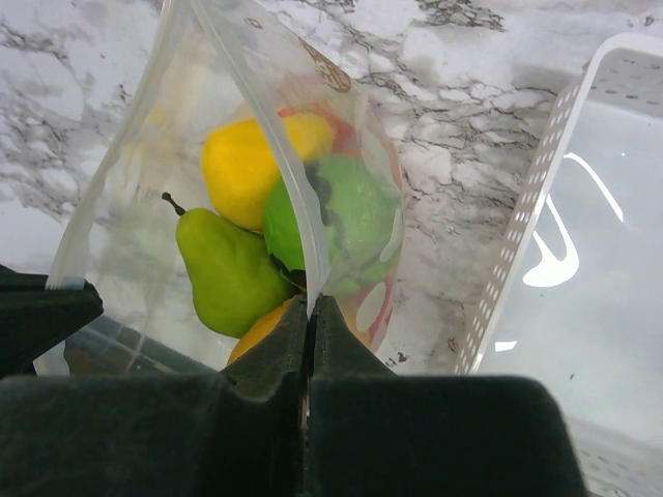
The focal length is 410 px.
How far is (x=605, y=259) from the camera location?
326 millimetres

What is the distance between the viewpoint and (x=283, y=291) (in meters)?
0.257

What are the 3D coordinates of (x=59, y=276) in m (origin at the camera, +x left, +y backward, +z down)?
(0.102, -0.149, 0.009)

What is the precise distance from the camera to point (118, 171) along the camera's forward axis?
388mm

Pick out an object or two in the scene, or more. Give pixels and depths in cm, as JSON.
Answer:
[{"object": "pear", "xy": [228, 269], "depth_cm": 24.1}]

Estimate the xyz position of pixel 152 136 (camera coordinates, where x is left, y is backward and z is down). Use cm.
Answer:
(17.1, -37.9, -10.8)

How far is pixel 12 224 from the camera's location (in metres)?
0.417

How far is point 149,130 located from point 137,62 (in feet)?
0.206

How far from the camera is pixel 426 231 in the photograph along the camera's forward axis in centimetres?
34.9

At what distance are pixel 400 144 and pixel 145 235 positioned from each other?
0.843ft

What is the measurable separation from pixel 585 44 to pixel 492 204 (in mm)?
140

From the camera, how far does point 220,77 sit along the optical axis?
361 millimetres

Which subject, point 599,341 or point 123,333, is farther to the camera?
point 123,333

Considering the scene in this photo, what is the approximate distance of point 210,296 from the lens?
0.244 m

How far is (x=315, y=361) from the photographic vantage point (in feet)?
0.282

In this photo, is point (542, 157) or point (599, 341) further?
point (599, 341)

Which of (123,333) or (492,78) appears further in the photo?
(123,333)

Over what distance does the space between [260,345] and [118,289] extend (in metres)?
0.368
